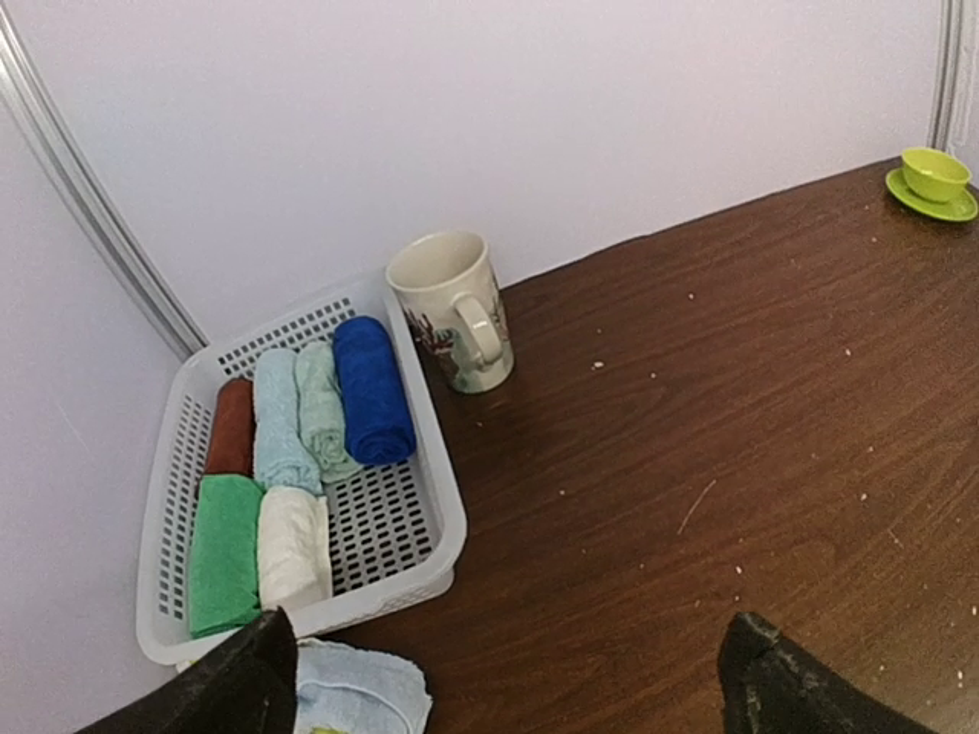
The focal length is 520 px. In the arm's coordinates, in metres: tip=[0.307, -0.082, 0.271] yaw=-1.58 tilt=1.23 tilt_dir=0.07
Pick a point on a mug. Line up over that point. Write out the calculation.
Mug: pixel (452, 311)
Where the gripper would land: below the image
Offset right in the image ≈ -0.078 m
Offset up in the image ≈ 0.309 m
Image right, in the arm's axes = (cos(yaw), sin(yaw)) = (cos(-1.58), sin(-1.58)) = (-0.009, -1.000)
Image up, in the arm's axes = (-sin(yaw), cos(yaw)) = (1.000, -0.009)
Move = offset right * image right + offset up * image up = -0.078 * (-0.009, -1.000) + 0.309 * (1.000, -0.009) = (0.310, 0.075) m
Goal = tip + move = (0.307, -0.082) + (0.310, 0.075) = (0.617, -0.007) m
Distance to move = sqrt(0.310^2 + 0.075^2) = 0.319 m
Lined up before the move (within 0.02 m)? 0.319 >= 0.02, so no
